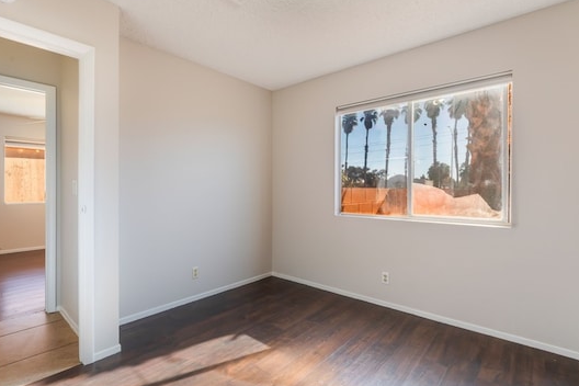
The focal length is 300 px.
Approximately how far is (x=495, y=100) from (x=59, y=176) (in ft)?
13.4

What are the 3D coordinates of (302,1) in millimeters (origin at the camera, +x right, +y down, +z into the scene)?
(85, -1406, 2192)

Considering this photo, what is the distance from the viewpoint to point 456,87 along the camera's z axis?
2781mm

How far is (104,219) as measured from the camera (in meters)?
2.06

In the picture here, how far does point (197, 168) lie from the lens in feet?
10.8

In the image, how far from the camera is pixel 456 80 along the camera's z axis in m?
2.76

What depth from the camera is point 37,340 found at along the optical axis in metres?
2.29

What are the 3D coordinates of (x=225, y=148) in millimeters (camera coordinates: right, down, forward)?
(-793, -542, 3576)

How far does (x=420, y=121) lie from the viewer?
10.1ft

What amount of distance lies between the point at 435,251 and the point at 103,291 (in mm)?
2845

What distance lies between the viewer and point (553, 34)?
2360 millimetres

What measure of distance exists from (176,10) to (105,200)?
154 cm

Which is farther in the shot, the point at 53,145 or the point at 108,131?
the point at 53,145

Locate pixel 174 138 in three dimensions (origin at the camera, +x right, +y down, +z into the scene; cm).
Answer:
(-121, -57, 304)

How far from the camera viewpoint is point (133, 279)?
2711mm

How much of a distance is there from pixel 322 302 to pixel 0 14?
11.4 ft

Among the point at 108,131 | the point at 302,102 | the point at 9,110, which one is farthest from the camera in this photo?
the point at 9,110

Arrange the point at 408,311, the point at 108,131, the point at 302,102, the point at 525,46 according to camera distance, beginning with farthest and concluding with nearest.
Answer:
1. the point at 302,102
2. the point at 408,311
3. the point at 525,46
4. the point at 108,131

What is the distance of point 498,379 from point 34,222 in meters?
7.24

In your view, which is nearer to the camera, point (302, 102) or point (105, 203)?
point (105, 203)

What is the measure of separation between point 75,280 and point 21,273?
2.45 meters

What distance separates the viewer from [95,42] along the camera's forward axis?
6.56ft
